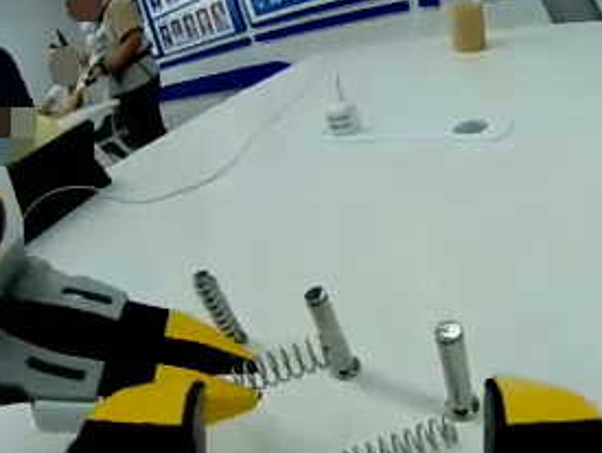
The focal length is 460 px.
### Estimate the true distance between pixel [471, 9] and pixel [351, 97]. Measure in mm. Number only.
291

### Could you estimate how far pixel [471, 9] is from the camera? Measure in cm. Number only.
74.1

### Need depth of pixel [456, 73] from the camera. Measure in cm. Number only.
69.2

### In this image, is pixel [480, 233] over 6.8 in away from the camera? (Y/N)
Y.

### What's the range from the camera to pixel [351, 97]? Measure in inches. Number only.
29.6

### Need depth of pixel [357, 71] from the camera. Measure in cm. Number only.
90.8

